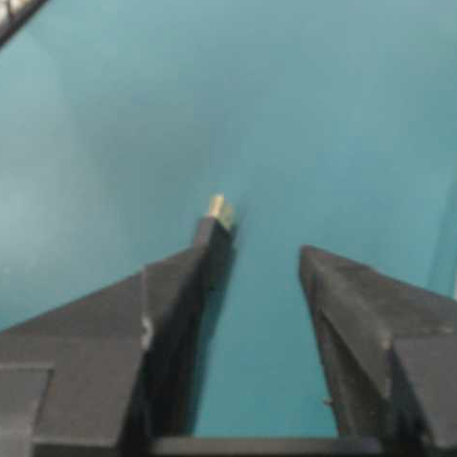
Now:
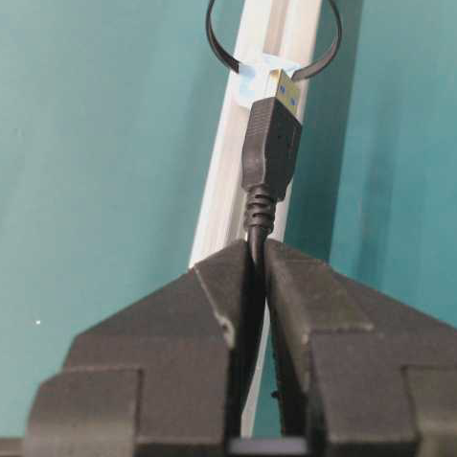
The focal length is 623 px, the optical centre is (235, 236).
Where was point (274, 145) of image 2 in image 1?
moved
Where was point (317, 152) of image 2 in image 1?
out of view
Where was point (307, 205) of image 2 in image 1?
out of view
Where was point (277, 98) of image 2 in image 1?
moved
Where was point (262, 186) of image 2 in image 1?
moved
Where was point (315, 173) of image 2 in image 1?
out of view
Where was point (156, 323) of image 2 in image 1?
on the gripper
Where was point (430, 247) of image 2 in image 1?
out of view
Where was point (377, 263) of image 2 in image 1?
out of view
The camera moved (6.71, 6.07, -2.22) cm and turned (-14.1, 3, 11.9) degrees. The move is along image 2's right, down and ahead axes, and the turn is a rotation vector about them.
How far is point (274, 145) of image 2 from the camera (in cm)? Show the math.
In image 1: it moved, so can't triangulate
Depth by eye ≈ 16.3 cm
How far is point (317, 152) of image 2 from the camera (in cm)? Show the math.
In image 1: out of view, so can't triangulate
Depth by eye ≈ 25.5 cm
